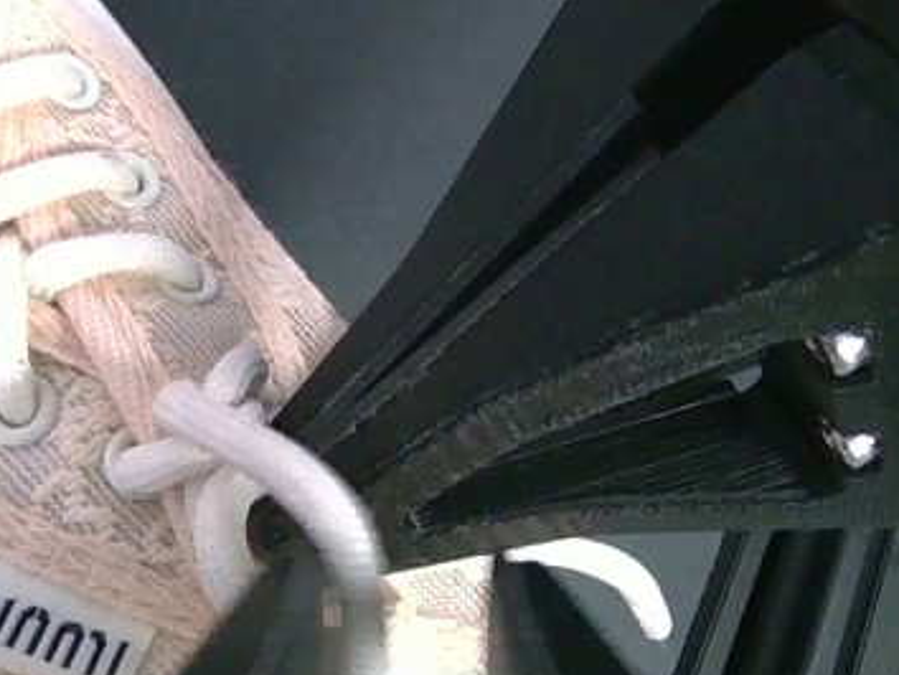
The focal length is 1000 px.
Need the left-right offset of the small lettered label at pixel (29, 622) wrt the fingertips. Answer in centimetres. 4 centimeters to the left.
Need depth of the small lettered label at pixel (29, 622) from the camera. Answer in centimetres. 11 centimeters.
